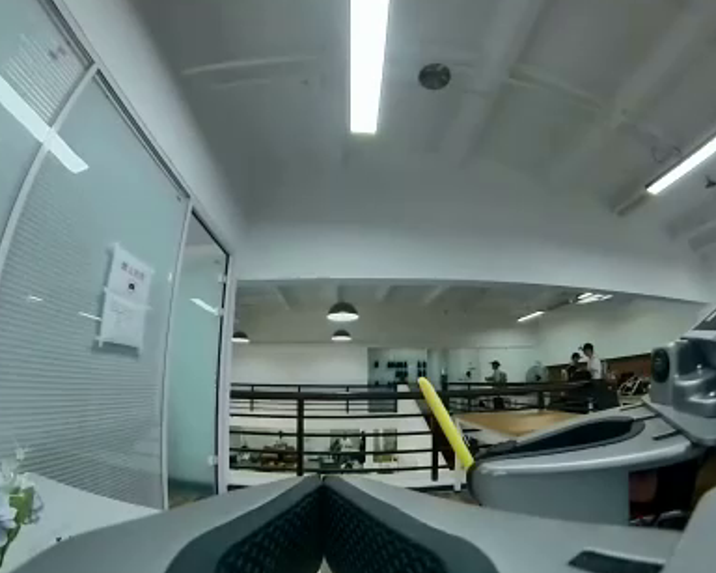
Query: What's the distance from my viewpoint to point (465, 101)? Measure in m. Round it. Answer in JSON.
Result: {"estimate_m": 2.6}
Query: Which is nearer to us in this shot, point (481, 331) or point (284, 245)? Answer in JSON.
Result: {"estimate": "point (284, 245)"}
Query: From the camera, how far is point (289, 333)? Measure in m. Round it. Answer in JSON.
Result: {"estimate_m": 4.3}
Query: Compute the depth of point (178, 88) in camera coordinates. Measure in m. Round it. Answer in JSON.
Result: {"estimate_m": 1.6}
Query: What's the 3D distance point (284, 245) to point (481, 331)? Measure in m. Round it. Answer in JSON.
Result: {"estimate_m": 3.7}
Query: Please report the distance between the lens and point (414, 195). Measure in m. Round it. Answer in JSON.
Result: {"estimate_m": 3.4}
